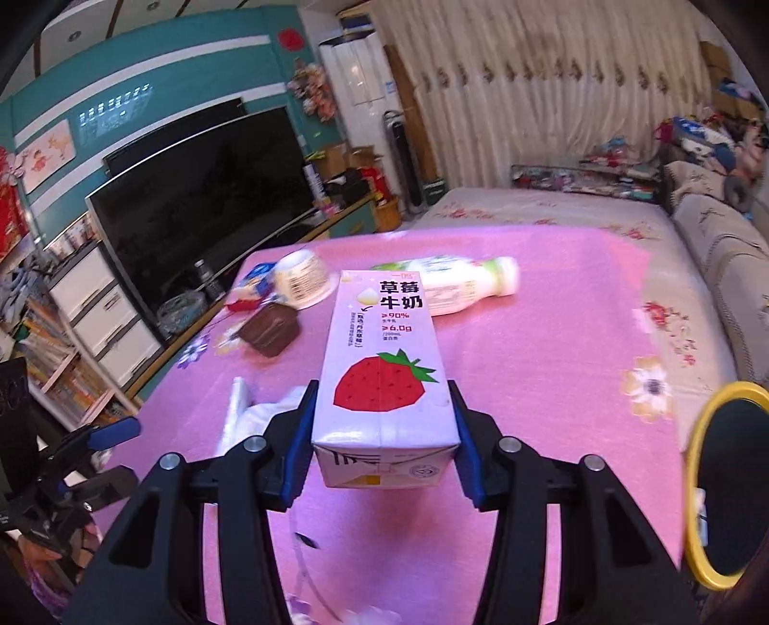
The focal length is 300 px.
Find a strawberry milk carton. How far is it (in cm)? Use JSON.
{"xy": [385, 364], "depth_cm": 11.5}
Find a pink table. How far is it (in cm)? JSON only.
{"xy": [552, 346], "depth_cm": 22.6}
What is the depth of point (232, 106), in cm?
142.3
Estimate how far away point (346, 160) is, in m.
2.011
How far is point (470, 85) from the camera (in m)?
1.901
